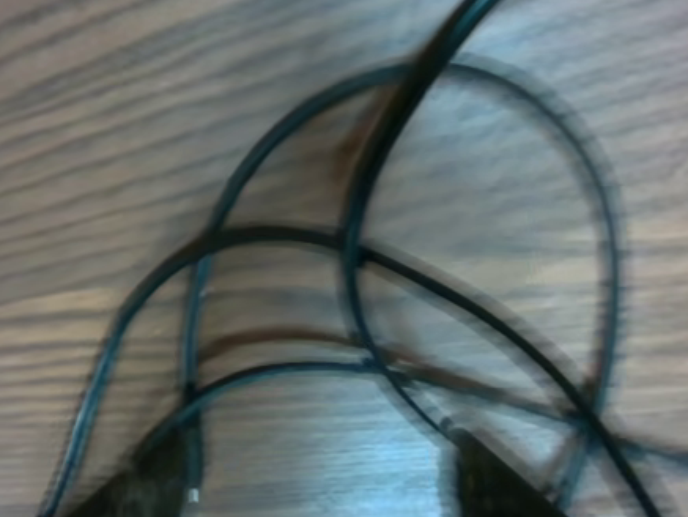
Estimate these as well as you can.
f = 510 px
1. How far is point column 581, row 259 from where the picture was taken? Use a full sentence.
Point column 581, row 259 appears at a camera distance of 5.7 in.
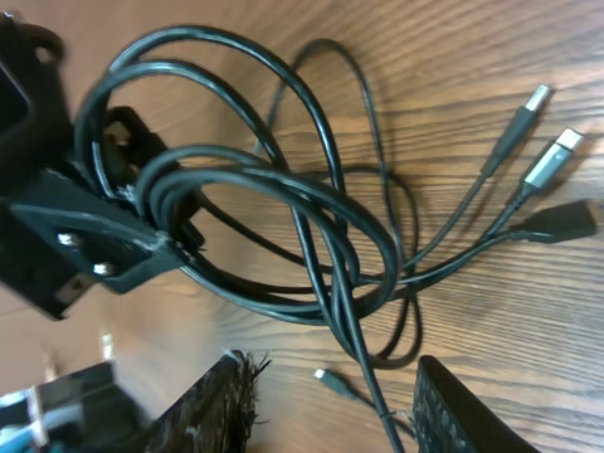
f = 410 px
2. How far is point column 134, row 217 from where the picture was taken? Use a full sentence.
Point column 134, row 217 appears at a camera distance of 6.3 in.
